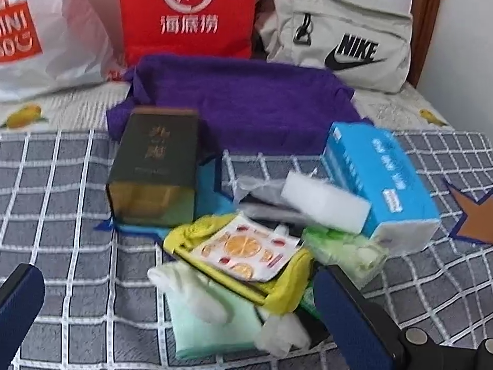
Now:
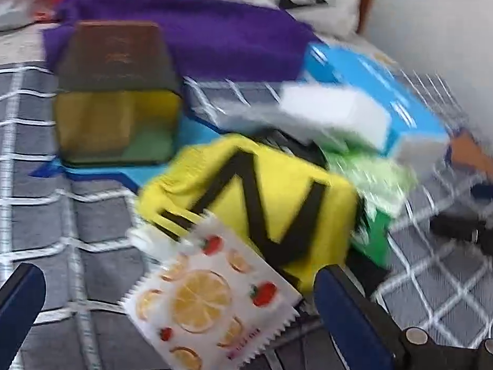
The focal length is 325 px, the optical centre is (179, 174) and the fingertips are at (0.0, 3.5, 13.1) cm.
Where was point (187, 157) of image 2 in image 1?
[200, 225]
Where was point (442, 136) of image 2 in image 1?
[435, 217]
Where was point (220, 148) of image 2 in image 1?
[225, 221]
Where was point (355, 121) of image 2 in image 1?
[330, 213]
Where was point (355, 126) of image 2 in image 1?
[329, 218]
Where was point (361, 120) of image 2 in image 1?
[336, 212]
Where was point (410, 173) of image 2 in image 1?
[396, 250]
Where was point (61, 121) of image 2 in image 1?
[114, 194]
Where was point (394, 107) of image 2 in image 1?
[384, 193]
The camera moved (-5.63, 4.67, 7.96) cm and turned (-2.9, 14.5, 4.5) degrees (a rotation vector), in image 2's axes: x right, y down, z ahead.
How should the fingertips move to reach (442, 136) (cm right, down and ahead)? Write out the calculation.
In image 1: (435, 217)
Lens distortion: too large to triangulate
Depth by eye ≈ 21.7 cm
Right of the camera ≈ 23.4 cm
Down from the camera ≈ -3.4 cm
Offset = (right, down, depth) - fingertips = (23.4, -3.4, 21.7) - (0.0, 3.5, 13.1) = (23.4, -6.9, 8.6) cm
Between the fingers? no
